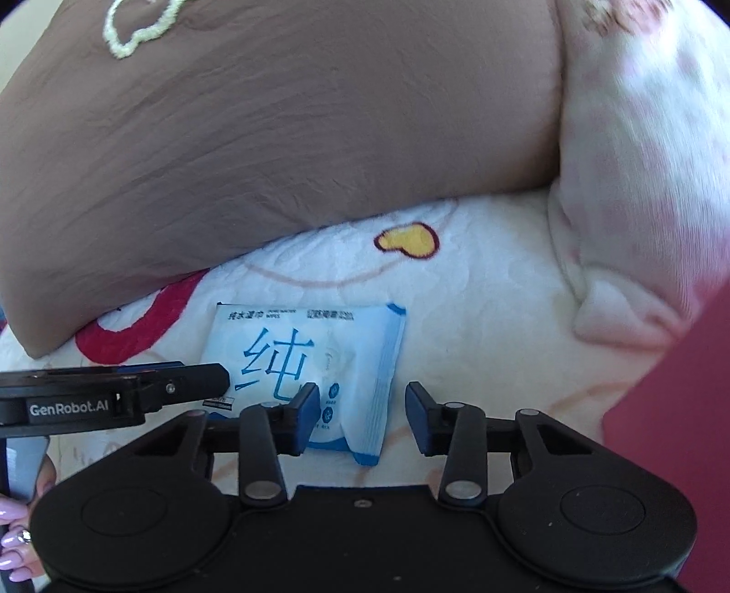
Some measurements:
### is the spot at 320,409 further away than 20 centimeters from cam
Nope

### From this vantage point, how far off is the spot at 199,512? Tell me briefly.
About 4.7 centimeters.

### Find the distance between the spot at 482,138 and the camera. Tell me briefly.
16.3 centimeters or so.

